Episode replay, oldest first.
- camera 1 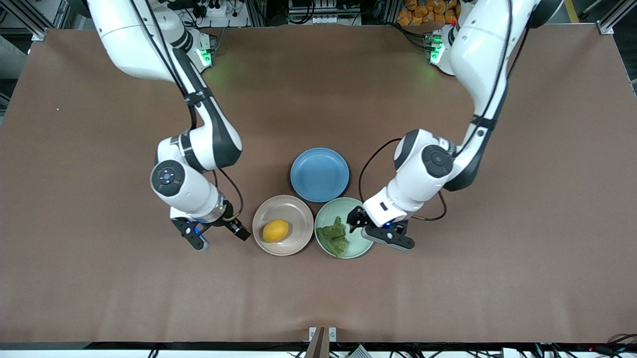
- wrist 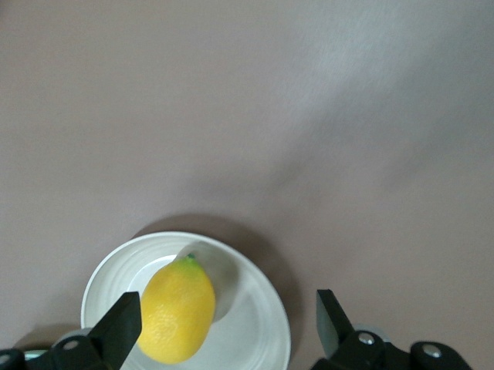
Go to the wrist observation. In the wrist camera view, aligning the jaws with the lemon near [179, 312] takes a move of 4.1 centimetres left and 4.2 centimetres down.
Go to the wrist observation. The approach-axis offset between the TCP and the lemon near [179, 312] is 5.6 centimetres.
